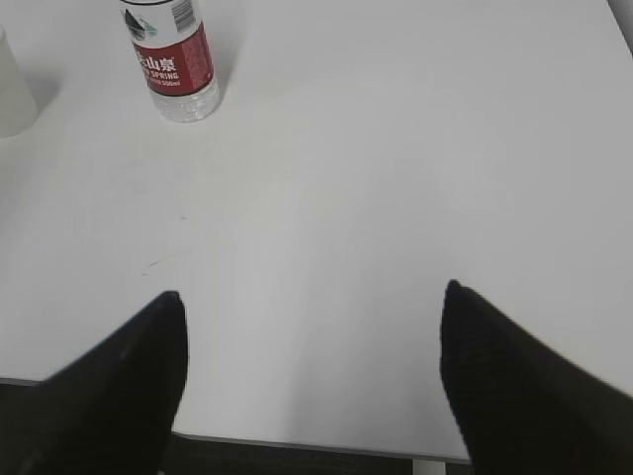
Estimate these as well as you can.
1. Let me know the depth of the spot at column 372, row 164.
43.5 centimetres
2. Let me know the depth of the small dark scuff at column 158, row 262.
38.3 centimetres
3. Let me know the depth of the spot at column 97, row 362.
8.6 centimetres
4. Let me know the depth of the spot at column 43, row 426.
6.7 centimetres
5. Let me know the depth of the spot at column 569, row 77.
49.2 centimetres
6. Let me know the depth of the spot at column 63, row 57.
53.4 centimetres
